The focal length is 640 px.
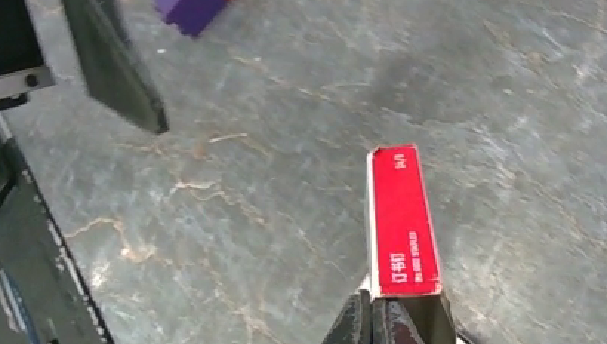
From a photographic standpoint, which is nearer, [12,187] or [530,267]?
[530,267]

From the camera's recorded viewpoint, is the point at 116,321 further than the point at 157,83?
No

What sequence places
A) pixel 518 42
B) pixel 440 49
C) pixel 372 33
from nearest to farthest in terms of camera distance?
pixel 518 42 → pixel 440 49 → pixel 372 33

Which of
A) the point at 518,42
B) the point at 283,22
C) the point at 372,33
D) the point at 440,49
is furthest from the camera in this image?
the point at 283,22

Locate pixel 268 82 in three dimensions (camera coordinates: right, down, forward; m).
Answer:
(-0.022, -0.060, 0.450)

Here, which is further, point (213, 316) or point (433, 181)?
point (213, 316)

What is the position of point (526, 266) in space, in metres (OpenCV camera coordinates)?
(0.110, 0.046, 0.304)

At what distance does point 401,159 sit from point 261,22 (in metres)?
0.311

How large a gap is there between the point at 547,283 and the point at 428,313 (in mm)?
184

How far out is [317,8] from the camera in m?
0.445

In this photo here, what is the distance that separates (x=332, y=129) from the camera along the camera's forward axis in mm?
404

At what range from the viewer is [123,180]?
20.00 inches

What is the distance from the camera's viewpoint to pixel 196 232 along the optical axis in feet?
1.462

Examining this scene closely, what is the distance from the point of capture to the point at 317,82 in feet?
1.390

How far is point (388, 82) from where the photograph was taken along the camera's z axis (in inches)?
15.37

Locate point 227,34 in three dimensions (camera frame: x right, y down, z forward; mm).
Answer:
(-54, -99, 490)

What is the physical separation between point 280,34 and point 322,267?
0.173m

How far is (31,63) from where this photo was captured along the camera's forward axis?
0.309 m

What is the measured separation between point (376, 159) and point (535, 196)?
0.159 m

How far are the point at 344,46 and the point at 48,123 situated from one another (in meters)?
0.305

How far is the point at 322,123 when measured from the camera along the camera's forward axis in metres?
0.410

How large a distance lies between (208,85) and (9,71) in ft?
0.632

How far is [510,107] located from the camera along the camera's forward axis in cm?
33.7
